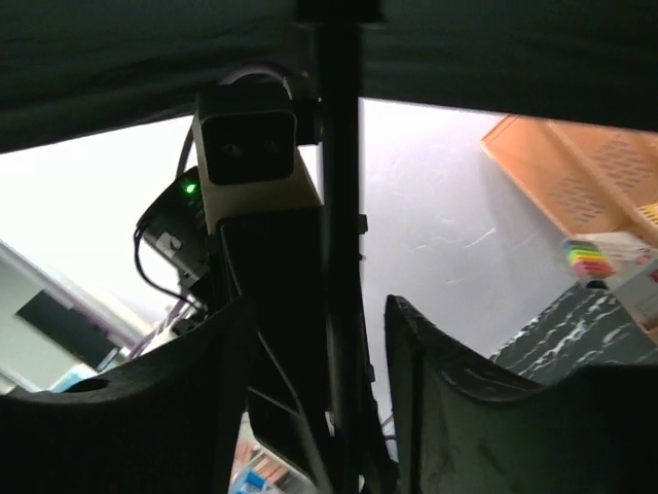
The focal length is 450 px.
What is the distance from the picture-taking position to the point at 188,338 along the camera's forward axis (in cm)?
10.3

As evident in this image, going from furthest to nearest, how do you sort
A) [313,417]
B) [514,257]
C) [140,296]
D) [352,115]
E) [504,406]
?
[140,296] → [514,257] → [313,417] → [352,115] → [504,406]

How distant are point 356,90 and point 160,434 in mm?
78

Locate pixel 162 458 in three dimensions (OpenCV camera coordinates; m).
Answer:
(-0.025, 0.032, 0.068)

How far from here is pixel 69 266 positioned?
2.685 feet

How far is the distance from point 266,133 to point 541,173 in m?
0.59

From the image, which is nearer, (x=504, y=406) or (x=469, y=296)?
(x=504, y=406)

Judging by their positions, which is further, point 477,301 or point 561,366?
point 477,301

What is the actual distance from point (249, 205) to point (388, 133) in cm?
53.8

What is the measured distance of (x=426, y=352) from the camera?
91mm

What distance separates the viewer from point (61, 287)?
2.652ft

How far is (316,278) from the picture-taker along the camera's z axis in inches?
7.58

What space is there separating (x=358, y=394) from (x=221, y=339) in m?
0.06

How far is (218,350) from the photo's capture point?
99 millimetres

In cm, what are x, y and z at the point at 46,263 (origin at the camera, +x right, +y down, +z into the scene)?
(-51.3, 3.1, 81.9)

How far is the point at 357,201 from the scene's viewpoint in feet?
0.36

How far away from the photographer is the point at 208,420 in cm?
9.1

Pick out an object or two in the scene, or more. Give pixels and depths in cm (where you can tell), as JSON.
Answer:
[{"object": "canopy", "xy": [521, 63]}, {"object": "shaft", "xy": [339, 154], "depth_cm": 10.5}]
